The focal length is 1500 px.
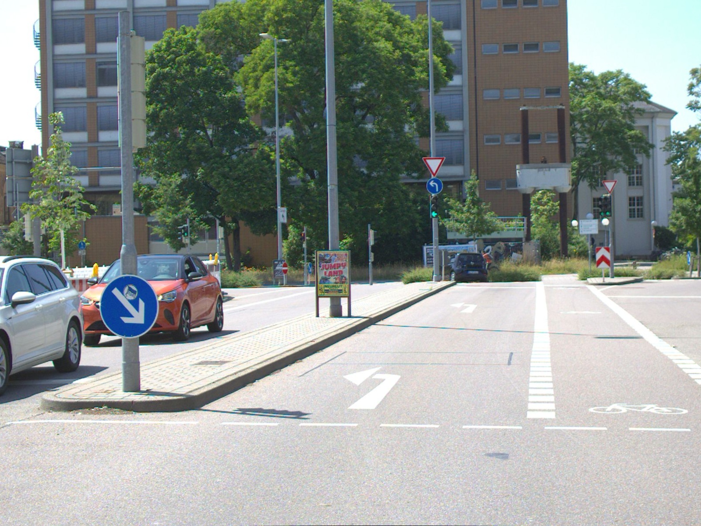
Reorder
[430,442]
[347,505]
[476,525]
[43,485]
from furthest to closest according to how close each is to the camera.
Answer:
[430,442], [43,485], [347,505], [476,525]

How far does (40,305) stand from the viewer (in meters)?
16.9

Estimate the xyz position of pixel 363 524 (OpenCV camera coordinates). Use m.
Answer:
(0.07, 1.43, 8.27)

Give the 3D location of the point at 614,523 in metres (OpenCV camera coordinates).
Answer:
(1.47, 1.44, 8.34)

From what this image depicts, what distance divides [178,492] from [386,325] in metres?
18.1

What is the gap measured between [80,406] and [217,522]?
5.56 m

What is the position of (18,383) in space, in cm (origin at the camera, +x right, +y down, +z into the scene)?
(-352, 127, 1596)

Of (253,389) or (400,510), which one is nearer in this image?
(400,510)

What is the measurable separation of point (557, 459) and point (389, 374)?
6.86 meters

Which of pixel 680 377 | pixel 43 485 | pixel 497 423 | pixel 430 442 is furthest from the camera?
pixel 680 377

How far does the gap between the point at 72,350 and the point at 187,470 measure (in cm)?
785

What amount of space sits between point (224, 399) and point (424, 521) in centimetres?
631

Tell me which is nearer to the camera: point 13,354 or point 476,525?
point 476,525

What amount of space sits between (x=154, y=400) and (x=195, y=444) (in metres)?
2.25

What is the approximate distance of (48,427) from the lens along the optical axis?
1272 cm

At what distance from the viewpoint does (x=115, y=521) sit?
852 cm

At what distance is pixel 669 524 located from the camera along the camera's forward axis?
8271 mm

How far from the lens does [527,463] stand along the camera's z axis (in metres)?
10.6

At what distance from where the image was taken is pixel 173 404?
13740 mm

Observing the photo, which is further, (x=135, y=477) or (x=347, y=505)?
(x=135, y=477)

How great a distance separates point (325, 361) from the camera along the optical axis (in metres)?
19.6

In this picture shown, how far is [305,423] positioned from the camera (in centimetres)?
1299

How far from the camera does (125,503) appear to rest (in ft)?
29.8
